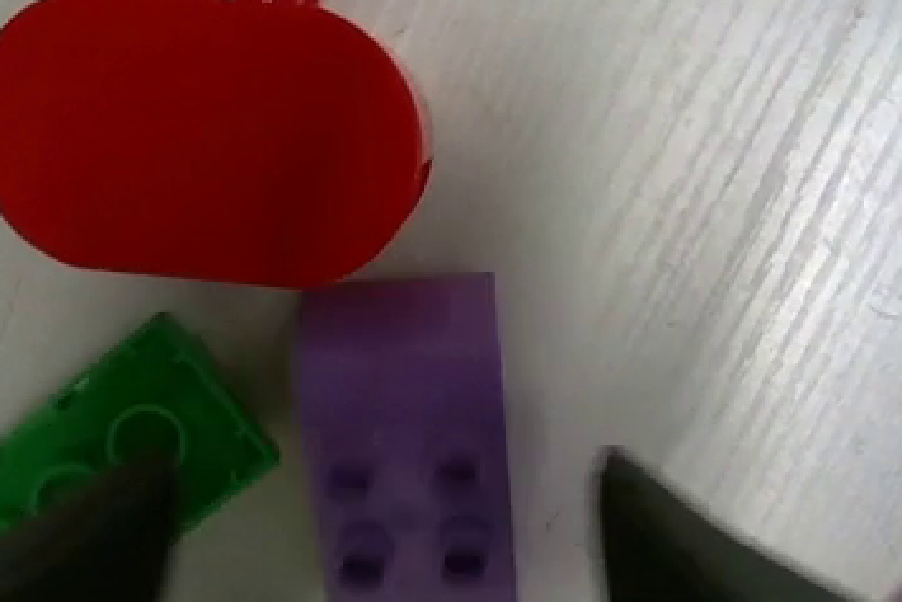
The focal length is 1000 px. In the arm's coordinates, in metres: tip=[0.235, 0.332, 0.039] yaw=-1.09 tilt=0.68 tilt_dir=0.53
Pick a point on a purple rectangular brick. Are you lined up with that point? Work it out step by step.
Purple rectangular brick: pixel (400, 361)
Going straight down, the gripper lands at: (384, 461)
Error right in the picture ≈ 0.003 m
Error up in the picture ≈ 0.016 m
Picture right, in the arm's axes = (cos(yaw), sin(yaw)) = (cos(-1.09), sin(-1.09)) = (0.462, -0.887)
Picture up, in the arm's axes = (-sin(yaw), cos(yaw)) = (0.887, 0.462)
Move = error right × picture right + error up × picture up = 0.003 × (0.462, -0.887) + 0.016 × (0.887, 0.462) = (0.016, 0.005) m
New position = tip + move = (0.235, 0.332) + (0.016, 0.005) = (0.251, 0.337) m
Distance to move = √(0.016² + 0.005²) = 0.017 m
Lined up (within 0.02 m)? 0.017 < 0.02, so yes
